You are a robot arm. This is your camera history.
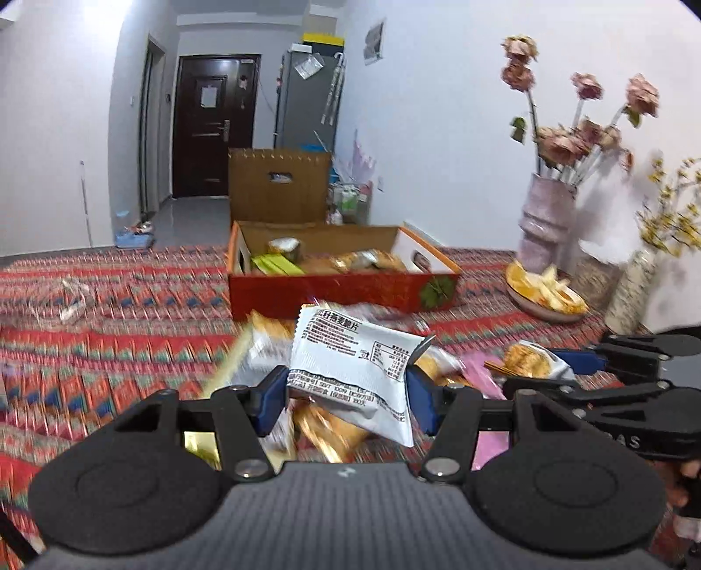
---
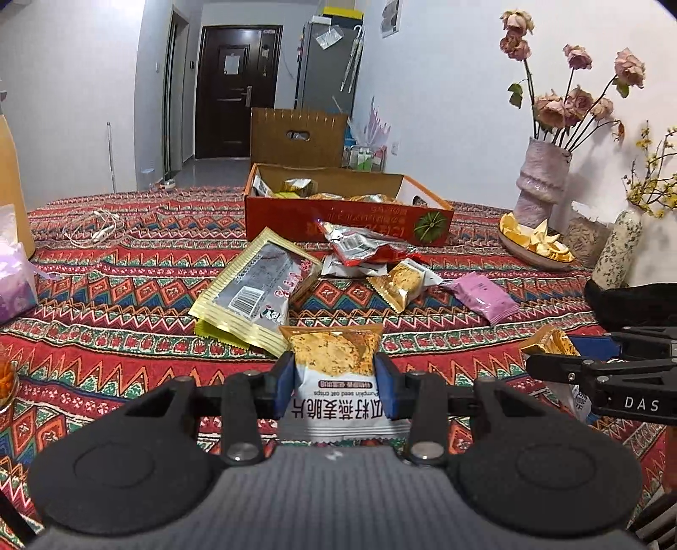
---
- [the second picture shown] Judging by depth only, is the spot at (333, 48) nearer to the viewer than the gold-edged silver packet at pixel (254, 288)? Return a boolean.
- false
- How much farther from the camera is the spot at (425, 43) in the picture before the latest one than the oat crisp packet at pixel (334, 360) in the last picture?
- 4 ft
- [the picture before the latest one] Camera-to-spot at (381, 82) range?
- 6 ft
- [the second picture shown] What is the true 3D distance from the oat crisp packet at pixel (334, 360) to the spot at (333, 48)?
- 10 ft
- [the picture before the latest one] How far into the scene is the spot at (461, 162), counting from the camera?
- 4 ft
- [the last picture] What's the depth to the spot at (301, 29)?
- 11 ft
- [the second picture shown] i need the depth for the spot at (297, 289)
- 1 ft
